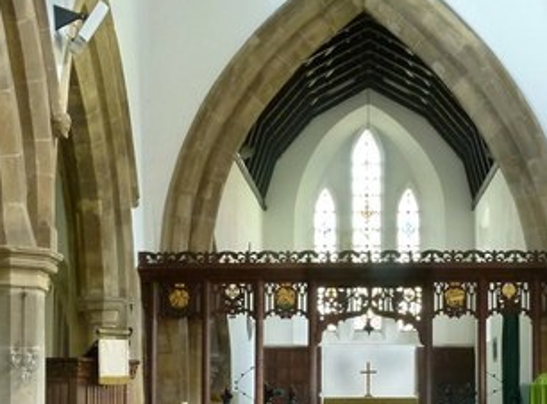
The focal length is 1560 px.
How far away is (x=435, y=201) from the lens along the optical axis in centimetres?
2510

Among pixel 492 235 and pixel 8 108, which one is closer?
pixel 8 108

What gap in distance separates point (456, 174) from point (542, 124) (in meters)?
10.9

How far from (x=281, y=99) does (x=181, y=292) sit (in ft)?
23.6

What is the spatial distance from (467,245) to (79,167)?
12751 mm

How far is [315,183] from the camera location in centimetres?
2537

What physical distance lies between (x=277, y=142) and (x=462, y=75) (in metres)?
9.93

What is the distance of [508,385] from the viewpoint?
1835 centimetres

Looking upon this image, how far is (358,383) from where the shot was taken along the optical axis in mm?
23306

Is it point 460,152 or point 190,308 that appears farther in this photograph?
point 460,152

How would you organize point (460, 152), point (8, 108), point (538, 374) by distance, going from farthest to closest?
point (460, 152) → point (538, 374) → point (8, 108)

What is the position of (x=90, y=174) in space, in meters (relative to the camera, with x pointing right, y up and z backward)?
(-1.49, 0.23, -12.78)

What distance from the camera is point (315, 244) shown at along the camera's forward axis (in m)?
25.4

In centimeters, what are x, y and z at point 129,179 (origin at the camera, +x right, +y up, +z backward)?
(-121, 19, -1318)

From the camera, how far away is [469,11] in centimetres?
1403

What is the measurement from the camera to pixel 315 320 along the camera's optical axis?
13.5m

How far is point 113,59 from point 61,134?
2.61 meters

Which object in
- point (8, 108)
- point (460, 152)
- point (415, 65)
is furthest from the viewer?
point (460, 152)

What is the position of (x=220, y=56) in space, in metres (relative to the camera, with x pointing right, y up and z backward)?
(-0.48, 1.32, -14.14)

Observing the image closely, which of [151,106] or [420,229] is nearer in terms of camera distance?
[151,106]

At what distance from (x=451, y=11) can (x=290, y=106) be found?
797 cm

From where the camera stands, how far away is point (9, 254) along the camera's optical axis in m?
9.46

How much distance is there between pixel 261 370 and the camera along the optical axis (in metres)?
13.4
